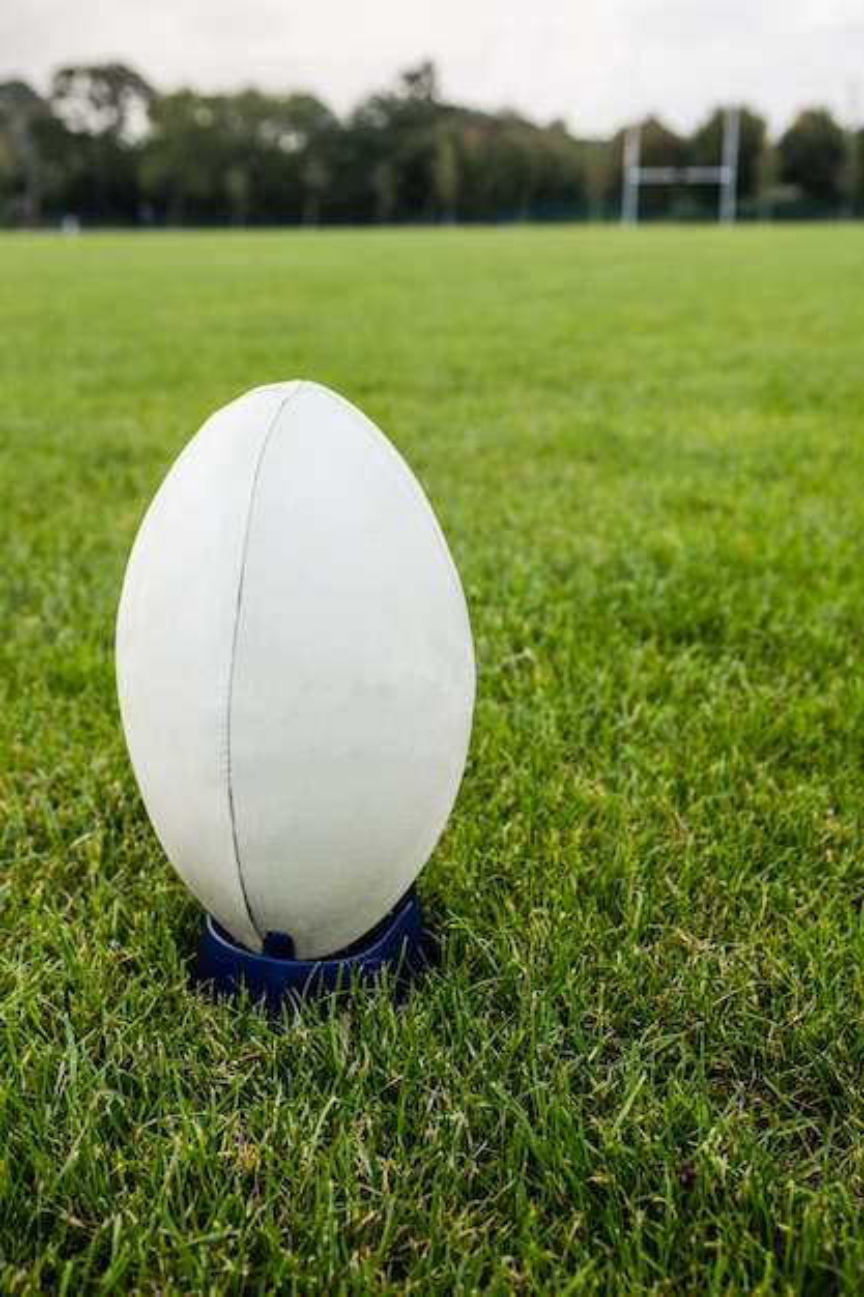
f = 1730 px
Check the length of the white rugby ball at [295, 668].
Answer: 28 centimeters.
Can I get the width of the white rugby ball at [295, 668]?
Answer: 17 centimeters.
Can you tell how far the white rugby ball at [295, 668] is from the camera?
Answer: 84 centimeters.
